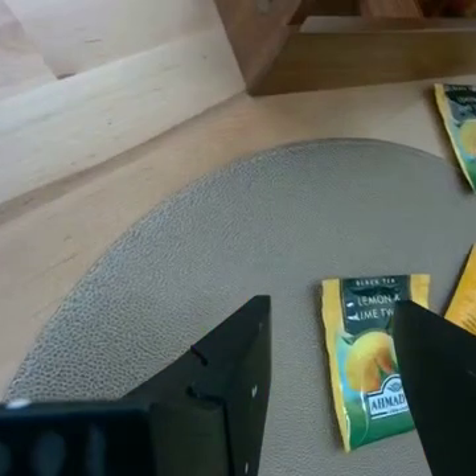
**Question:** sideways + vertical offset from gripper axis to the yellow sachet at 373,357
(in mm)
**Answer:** right by 25 millimetres, then down by 66 millimetres

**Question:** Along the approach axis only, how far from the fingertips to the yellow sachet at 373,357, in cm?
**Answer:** approximately 8 centimetres

